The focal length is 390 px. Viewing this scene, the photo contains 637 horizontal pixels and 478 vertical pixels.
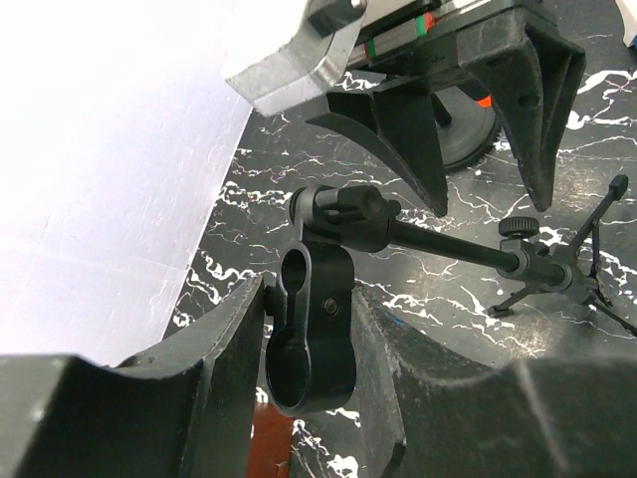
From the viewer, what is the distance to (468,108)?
0.450 m

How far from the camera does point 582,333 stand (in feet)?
1.117

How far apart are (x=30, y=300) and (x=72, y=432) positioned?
2.086 feet

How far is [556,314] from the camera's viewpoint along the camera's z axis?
1.168 ft

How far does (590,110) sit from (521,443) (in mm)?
462

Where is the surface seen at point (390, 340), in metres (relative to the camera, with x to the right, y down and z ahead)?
(0.018, 0.022, 0.088)

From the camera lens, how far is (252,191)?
66.2 cm

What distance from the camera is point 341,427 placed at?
17.69 inches

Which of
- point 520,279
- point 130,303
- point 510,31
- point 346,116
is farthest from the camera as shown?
point 130,303

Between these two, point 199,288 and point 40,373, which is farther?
point 199,288

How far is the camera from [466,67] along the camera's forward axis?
0.142 m

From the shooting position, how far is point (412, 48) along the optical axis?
151mm

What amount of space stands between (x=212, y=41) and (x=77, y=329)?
1.691 feet

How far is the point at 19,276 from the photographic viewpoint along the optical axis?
1.736 feet

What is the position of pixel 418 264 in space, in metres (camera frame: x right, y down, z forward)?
(0.124, 0.026, 0.450)

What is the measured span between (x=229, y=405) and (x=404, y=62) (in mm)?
151

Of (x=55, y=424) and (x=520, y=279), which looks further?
(x=520, y=279)

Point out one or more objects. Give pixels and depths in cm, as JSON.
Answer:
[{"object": "clip", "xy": [314, 345], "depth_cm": 12.4}]
